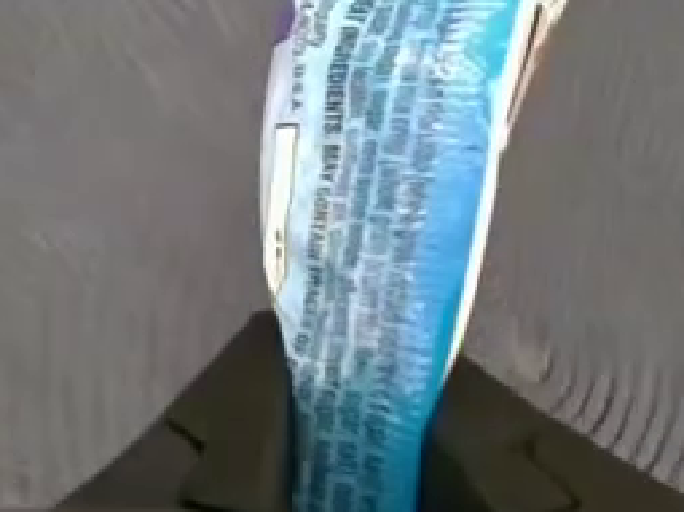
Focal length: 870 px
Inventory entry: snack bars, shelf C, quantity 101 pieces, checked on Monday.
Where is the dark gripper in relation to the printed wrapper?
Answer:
The dark gripper's fingers are on either side of the wrapper's lower part.
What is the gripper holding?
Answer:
A blue wrapped package with printed text
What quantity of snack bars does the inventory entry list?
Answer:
The entry lists 101 pieces.
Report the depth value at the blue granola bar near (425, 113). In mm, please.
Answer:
Approximately 89mm.
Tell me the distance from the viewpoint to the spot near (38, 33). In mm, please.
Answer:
Approximately 167mm.
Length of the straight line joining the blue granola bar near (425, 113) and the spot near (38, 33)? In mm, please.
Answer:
Approximately 109mm.
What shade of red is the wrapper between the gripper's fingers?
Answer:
It isn't red; it's mostly blue.
